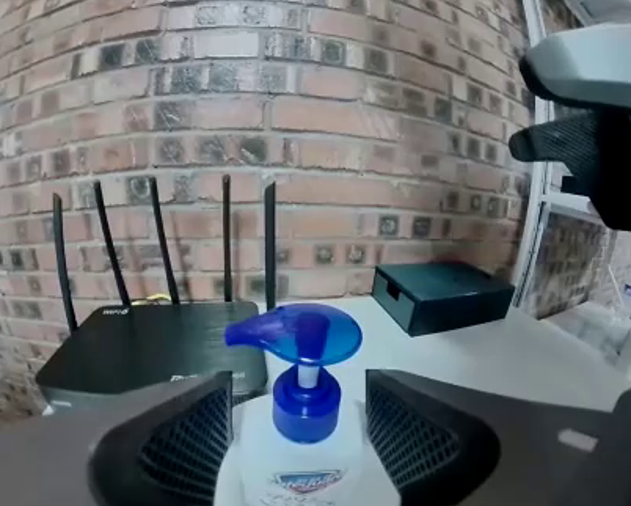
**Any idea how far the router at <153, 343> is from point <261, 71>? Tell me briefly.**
Looks like 42.2 cm.

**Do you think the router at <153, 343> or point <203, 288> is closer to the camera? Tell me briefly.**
That's the router at <153, 343>.

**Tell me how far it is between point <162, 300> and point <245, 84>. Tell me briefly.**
Roughly 40.6 cm.

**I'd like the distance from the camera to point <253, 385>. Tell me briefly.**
Roughly 18.9 cm from the viewpoint.

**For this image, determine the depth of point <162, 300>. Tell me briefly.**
Approximately 38.4 cm.

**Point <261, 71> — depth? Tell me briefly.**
I'd estimate 32.5 cm.

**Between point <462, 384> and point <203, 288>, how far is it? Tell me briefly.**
approx 42.7 cm

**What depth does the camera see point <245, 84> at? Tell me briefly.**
Around 32.6 cm.

